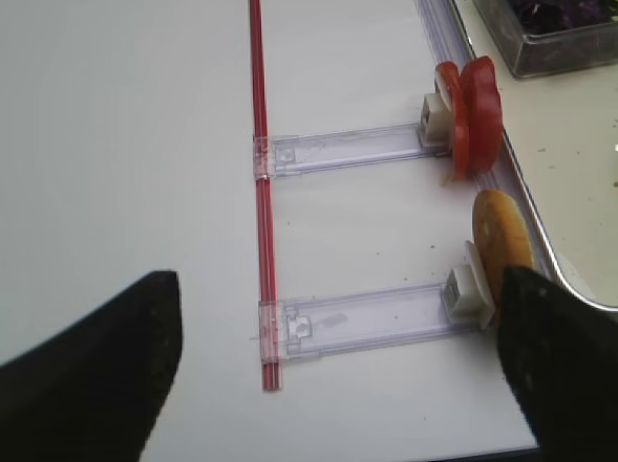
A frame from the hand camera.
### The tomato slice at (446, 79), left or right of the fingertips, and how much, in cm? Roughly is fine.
right 8 centimetres

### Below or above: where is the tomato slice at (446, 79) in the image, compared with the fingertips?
above

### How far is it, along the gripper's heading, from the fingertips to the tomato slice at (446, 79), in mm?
267 millimetres

